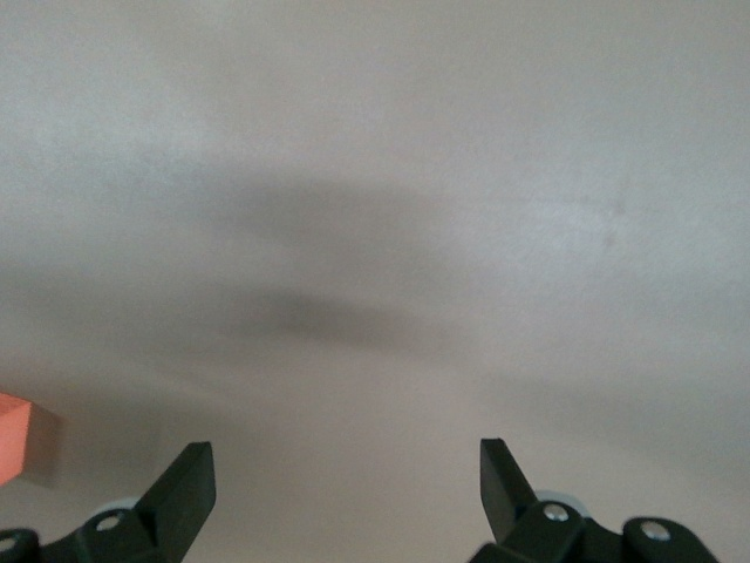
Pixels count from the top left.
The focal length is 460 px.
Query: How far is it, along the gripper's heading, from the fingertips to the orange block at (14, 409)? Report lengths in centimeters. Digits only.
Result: 16.5
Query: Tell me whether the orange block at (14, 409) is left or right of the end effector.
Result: left
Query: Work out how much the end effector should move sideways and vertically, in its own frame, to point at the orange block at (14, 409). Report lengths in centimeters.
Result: 25.6 left, 5.3 down
